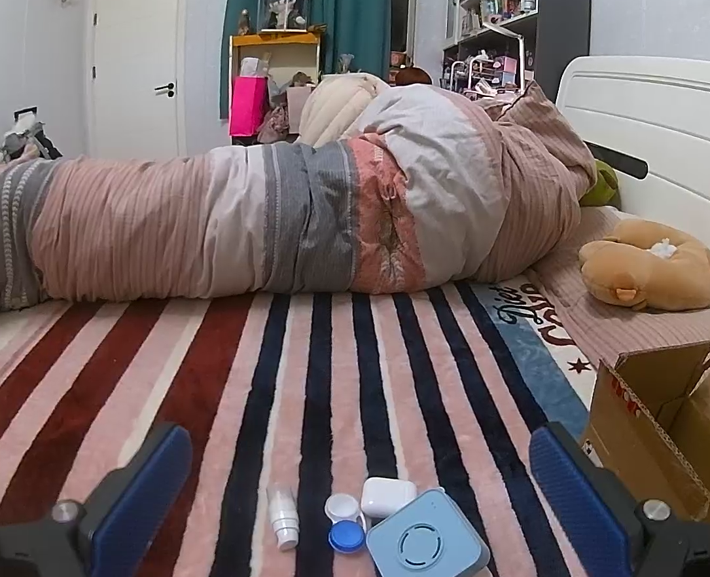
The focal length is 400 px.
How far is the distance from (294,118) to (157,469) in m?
2.65

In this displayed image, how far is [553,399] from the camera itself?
47.1 centimetres

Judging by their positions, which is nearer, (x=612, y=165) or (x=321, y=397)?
(x=321, y=397)

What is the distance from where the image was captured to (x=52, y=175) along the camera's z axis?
1.737 ft

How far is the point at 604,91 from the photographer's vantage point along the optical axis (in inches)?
40.26

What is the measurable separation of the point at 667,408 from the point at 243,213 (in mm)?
620

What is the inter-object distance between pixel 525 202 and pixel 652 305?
0.921 ft

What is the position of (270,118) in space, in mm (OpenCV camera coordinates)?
(-569, -1151, 2500)

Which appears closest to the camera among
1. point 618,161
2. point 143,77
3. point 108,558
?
point 108,558

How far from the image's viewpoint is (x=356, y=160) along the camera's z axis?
2.172 ft

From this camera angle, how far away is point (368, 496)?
333 mm

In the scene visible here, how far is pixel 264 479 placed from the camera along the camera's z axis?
355 mm

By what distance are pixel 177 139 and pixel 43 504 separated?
3138 millimetres

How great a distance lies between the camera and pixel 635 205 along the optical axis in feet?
2.99

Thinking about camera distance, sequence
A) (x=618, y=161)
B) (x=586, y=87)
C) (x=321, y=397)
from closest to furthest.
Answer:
(x=321, y=397)
(x=618, y=161)
(x=586, y=87)

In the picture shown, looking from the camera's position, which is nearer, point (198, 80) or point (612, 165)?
point (612, 165)

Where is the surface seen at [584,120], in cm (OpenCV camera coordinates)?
(79.7, -60.1, 115.3)

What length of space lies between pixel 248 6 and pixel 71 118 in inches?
64.62

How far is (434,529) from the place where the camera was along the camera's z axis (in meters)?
0.27

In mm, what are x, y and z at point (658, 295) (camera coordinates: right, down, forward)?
(481, 4, 504)

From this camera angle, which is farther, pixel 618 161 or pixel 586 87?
pixel 586 87

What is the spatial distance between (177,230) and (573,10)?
166.7cm

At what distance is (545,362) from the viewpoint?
0.55 m
